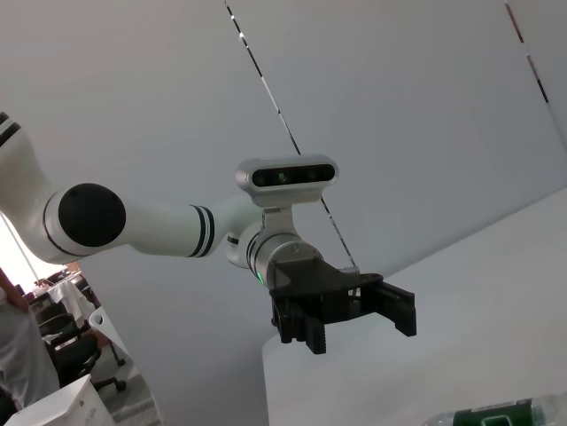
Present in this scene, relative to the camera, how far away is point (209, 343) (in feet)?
2.947

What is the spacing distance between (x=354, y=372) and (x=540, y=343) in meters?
0.213

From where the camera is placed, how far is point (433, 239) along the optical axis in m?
0.911

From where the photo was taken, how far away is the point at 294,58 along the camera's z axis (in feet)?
2.790

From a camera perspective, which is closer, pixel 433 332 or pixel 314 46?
pixel 433 332

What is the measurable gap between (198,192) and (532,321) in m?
0.522

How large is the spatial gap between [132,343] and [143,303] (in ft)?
0.232

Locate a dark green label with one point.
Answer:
(491,415)

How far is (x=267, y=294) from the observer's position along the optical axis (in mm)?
896

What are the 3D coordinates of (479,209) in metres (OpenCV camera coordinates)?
(0.321, -0.009, 0.909)

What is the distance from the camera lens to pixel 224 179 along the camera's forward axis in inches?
34.12

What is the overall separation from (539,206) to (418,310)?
32.4cm

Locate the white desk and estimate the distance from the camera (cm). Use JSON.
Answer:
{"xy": [461, 310], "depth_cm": 66.7}

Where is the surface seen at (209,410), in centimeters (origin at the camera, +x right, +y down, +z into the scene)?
(-13.5, 33.1, 91.2)

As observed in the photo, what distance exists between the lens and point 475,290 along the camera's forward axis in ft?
2.299

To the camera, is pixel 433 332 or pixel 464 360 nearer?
pixel 464 360

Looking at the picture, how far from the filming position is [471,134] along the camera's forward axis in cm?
88.9

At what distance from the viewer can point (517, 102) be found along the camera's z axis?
885 millimetres

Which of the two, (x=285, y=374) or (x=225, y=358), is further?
(x=225, y=358)
